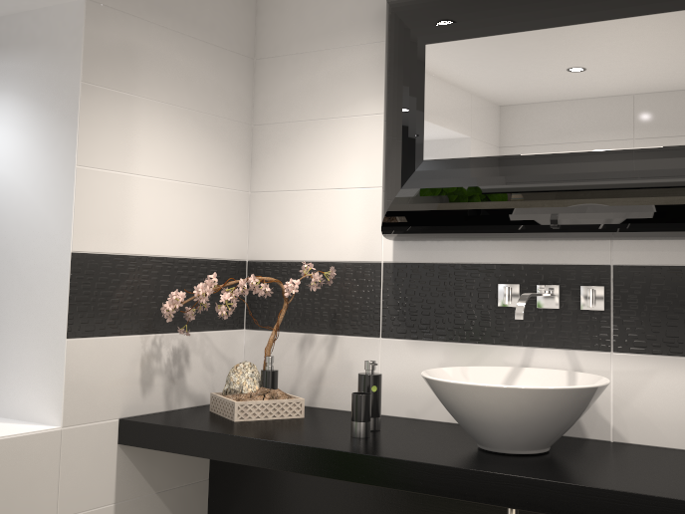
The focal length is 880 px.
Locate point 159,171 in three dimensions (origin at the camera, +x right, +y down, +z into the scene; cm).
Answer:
(-66, -31, 321)

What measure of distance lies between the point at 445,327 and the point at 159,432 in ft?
3.39

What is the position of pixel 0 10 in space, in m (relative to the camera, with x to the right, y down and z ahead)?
(-1.20, -0.86, 3.08)

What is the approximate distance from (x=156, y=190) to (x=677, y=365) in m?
1.86

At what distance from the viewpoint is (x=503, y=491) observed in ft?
7.57

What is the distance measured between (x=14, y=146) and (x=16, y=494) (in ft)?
3.78

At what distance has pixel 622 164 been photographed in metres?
2.56

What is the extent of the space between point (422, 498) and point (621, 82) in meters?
1.48

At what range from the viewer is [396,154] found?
3.00 m

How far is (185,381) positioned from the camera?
3347mm

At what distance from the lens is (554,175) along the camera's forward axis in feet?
8.80

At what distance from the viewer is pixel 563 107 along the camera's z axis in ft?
8.72

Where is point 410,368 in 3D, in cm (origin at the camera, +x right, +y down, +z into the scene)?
(25, 40, 321)

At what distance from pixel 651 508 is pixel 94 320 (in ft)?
5.97

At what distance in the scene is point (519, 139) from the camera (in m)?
2.73

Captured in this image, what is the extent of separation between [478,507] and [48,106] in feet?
6.36

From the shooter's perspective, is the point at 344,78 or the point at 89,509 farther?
the point at 344,78

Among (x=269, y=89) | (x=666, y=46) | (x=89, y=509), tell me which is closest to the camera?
(x=666, y=46)

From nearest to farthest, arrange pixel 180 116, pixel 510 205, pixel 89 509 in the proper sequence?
1. pixel 510 205
2. pixel 89 509
3. pixel 180 116

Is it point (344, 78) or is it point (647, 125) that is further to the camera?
point (344, 78)

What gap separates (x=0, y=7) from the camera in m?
3.04

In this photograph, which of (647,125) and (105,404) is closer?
(647,125)

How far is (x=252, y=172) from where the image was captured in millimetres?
3647
